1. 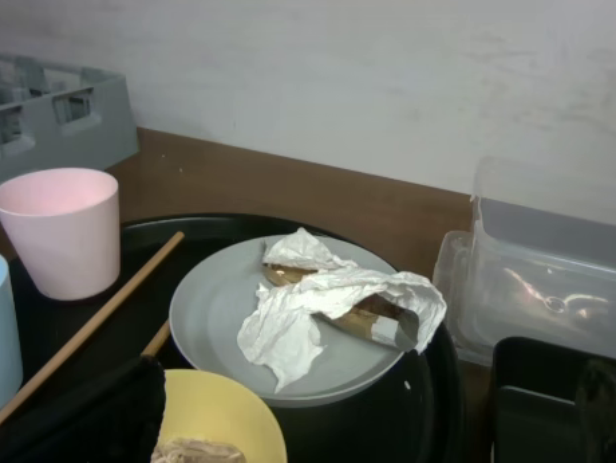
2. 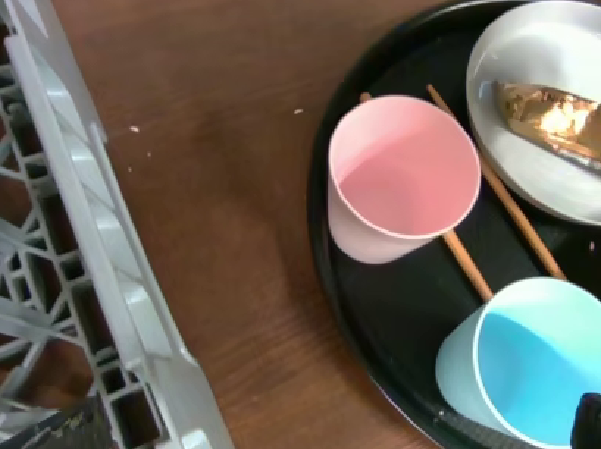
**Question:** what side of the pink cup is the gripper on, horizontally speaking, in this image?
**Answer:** left

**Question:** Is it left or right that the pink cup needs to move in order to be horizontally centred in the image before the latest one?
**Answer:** right

